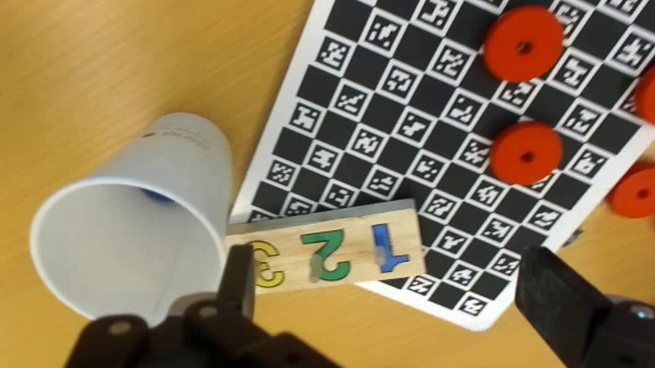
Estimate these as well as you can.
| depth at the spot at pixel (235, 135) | 303 mm. |
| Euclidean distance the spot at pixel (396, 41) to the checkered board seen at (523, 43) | 64 mm. |
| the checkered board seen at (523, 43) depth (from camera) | 259 mm. |
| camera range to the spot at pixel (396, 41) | 266 mm. |
